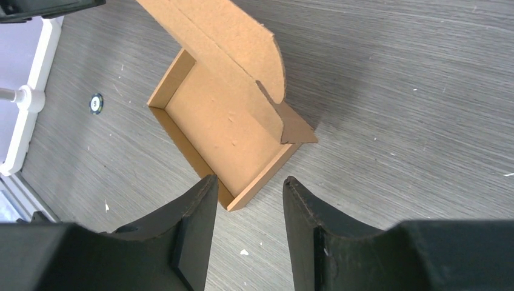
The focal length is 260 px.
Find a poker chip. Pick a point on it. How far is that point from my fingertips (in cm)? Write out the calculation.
Where the fingertips would meet: at (248, 180), depth ≈ 14.9 cm
Poker chip: at (97, 99), depth ≈ 48.3 cm
Forward = object depth - fingertip depth = 48.3 - 14.9 = 33.4 cm
Right of the fingertips ≈ -28.7 cm
Down from the fingertips ≈ -10.9 cm
Total distance = √(forward² + right² + down²) = √(33.4² + (-28.7)² + (-10.9)²) = 45.4 cm
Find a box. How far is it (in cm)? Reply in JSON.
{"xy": [236, 130], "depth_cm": 33.7}
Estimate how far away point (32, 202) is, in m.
0.582
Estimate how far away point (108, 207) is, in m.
0.456
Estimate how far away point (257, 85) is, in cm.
15.5
